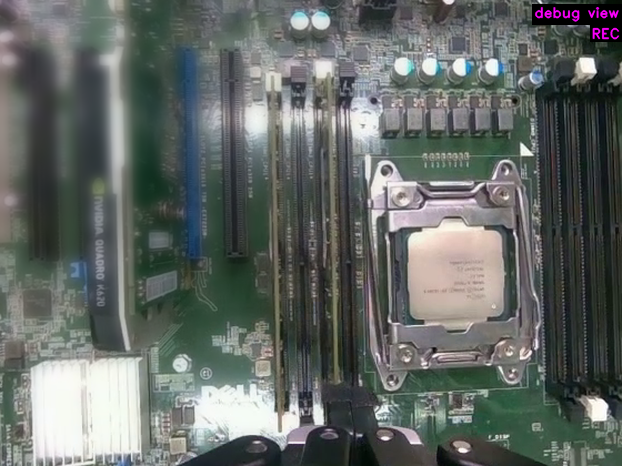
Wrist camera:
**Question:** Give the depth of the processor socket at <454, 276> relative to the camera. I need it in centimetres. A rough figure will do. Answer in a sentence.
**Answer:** The depth of the processor socket at <454, 276> is 19 centimeters.

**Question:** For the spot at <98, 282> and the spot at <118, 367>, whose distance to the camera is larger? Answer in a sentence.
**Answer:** Comparing the spot at <98, 282> with the spot at <118, 367>, the object at greater depth is the spot at <118, 367>.

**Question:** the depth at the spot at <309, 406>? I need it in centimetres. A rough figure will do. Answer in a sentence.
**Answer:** The spot at <309, 406> has a depth from the camera of 19 centimeters.

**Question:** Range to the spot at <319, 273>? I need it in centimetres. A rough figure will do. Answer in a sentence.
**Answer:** The spot at <319, 273> appears at a camera distance of 19 centimeters.

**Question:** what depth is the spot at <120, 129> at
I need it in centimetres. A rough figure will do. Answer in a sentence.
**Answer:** The camera depth at the spot at <120, 129> is 13 centimeters.

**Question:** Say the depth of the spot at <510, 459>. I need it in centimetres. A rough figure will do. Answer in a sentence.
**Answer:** In camera coordinates, the spot at <510, 459> has a depth of 10 centimeters.

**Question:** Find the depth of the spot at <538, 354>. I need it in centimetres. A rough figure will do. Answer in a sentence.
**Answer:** Measured from the camera, the spot at <538, 354> is 20 centimeters away.

